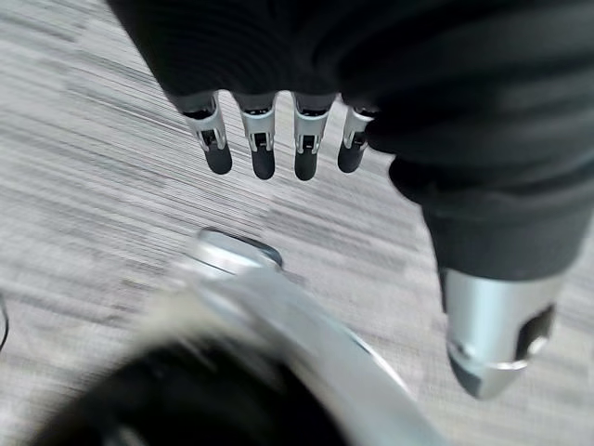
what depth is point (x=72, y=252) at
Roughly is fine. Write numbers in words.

Fifty-two centimetres

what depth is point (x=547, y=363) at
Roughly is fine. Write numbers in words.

Seventy-six centimetres

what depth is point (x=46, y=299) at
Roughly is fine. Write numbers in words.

Fifty centimetres

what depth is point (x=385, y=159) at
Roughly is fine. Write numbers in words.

Sixty-eight centimetres

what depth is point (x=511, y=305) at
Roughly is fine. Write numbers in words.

Seven centimetres

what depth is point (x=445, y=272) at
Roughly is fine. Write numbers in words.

Seven centimetres

